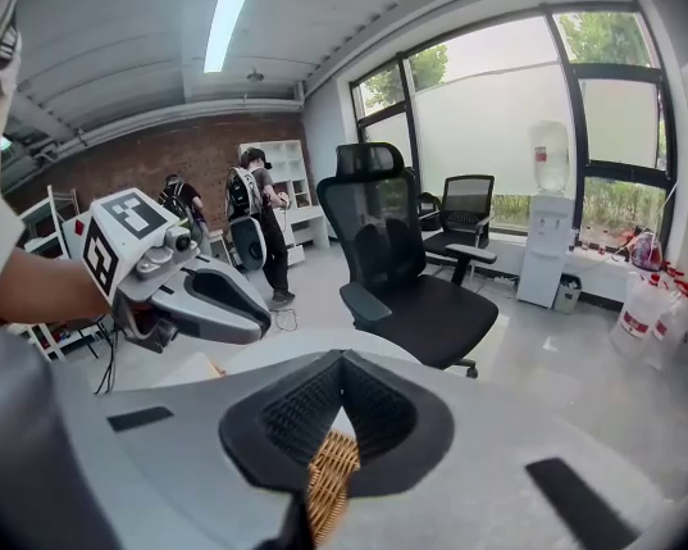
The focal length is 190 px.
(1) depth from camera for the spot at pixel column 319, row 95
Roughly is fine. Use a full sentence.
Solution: By my estimate, the spot at pixel column 319, row 95 is 2.4 m from the camera.
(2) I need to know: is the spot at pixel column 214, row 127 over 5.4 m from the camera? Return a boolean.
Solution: false
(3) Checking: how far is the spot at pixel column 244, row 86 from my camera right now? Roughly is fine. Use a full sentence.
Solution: The camera's distance to the spot at pixel column 244, row 86 comes out to 2.0 m.
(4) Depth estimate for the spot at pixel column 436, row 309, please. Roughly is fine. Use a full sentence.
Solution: The depth at the spot at pixel column 436, row 309 is 0.8 m.
